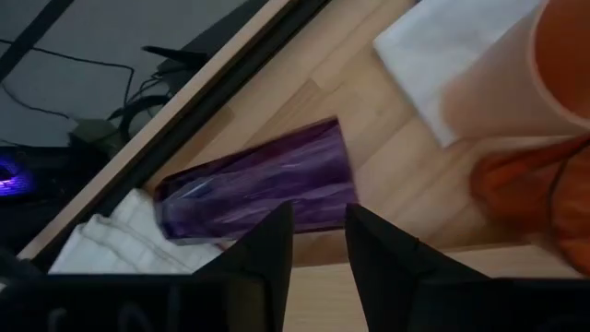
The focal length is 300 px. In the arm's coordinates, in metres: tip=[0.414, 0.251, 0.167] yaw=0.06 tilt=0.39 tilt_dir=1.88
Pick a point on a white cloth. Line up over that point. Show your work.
White cloth: pixel (433, 42)
Going straight down, the gripper lands at: (326, 200)
Offset right in the image ≈ 0.091 m
Offset up in the image ≈ 0.131 m
Image right, in the arm's axes = (cos(yaw), sin(yaw)) = (cos(0.06), sin(0.06)) = (0.998, 0.060)
Image up, in the arm's axes = (-sin(yaw), cos(yaw)) = (-0.060, 0.998)
Move = offset right · image right + offset up · image up = 0.091 · (0.998, 0.060) + 0.131 · (-0.060, 0.998) = (0.083, 0.136) m
New position = tip + move = (0.414, 0.251) + (0.083, 0.136) = (0.497, 0.387) m
Length of the move = √(0.083² + 0.136²) = 0.159 m
Lined up before moving (within 0.02 m)? 0.159 ≥ 0.02, so no
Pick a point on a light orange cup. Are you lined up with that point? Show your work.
Light orange cup: pixel (519, 95)
Going straight down, the gripper lands at: (326, 200)
Offset right in the image ≈ 0.097 m
Offset up in the image ≈ 0.056 m
Image right, in the arm's axes = (cos(yaw), sin(yaw)) = (cos(0.06), sin(0.06)) = (0.998, 0.060)
Image up, in the arm's axes = (-sin(yaw), cos(yaw)) = (-0.060, 0.998)
Move = offset right · image right + offset up · image up = 0.097 · (0.998, 0.060) + 0.056 · (-0.060, 0.998) = (0.093, 0.062) m
New position = tip + move = (0.414, 0.251) + (0.093, 0.062) = (0.507, 0.313) m
Length of the move = √(0.093² + 0.062²) = 0.112 m
Lined up (within 0.02 m)? 0.112 ≥ 0.02, so no
